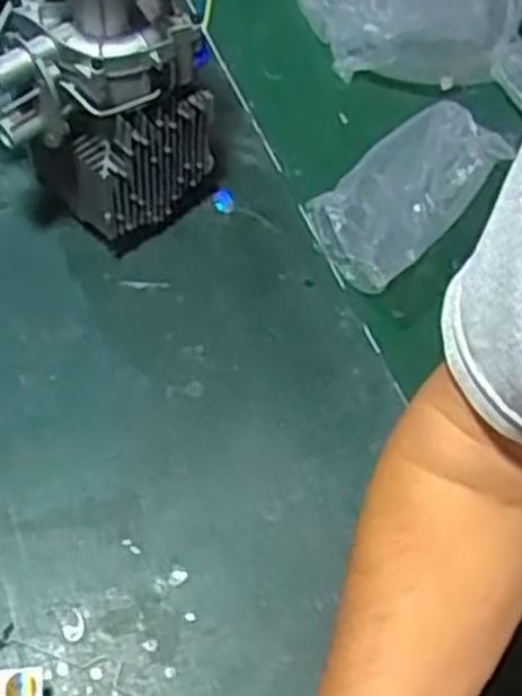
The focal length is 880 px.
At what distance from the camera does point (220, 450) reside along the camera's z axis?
0.720 m

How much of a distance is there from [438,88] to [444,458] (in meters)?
1.700

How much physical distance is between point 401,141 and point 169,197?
106.7 cm

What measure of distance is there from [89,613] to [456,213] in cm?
126.5

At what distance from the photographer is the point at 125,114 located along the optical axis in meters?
0.660

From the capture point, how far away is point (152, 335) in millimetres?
767

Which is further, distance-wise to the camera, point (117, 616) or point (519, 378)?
point (117, 616)

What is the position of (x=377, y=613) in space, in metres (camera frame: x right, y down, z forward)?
(0.053, 0.122, 0.413)

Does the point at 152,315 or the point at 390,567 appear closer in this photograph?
the point at 390,567

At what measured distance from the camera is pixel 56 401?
2.390 feet

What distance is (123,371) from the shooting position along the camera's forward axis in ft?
2.455

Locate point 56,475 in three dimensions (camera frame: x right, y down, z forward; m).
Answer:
(-0.164, 0.102, 0.699)

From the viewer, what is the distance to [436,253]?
1696 mm

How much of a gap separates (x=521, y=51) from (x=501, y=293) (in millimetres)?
1782

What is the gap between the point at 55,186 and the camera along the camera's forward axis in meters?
0.777

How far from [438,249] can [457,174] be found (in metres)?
0.178

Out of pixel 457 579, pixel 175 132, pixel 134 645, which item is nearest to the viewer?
pixel 457 579

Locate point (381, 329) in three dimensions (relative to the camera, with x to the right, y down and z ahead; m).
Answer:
(0.216, -0.033, 1.605)

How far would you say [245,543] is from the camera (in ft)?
2.254

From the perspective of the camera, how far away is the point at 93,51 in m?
0.637

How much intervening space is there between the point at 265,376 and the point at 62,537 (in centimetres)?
21.5

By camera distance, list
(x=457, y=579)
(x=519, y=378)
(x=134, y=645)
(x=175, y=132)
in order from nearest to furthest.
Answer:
(x=519, y=378) < (x=457, y=579) < (x=134, y=645) < (x=175, y=132)

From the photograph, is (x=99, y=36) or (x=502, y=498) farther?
(x=99, y=36)
